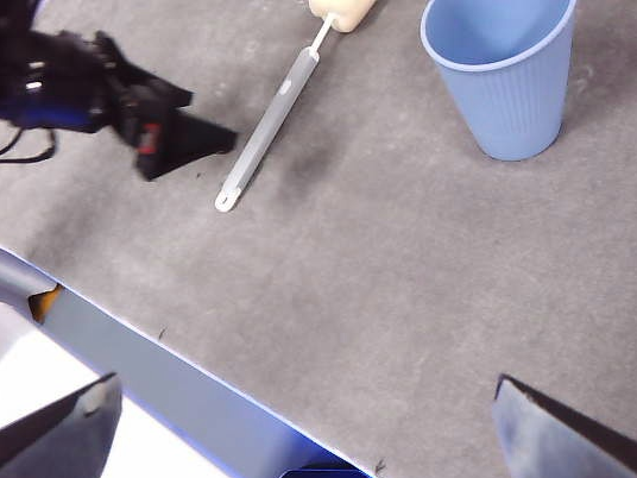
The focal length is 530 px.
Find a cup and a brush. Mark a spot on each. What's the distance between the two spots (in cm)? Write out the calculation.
Cup: pixel (500, 70), depth ≈ 28.4 cm
Brush: pixel (272, 118), depth ≈ 47.9 cm
Difference in the image plane ≈ 13.9 cm
Depth difference = 47.9 - 28.4 = 19.5 cm
Distance = sqrt(difference in the image plane^2 + depth difference^2) = sqrt(13.9^2 + 19.5^2) = 23.9 cm
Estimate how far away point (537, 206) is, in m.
0.352
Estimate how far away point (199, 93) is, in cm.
55.7
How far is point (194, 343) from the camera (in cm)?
43.5
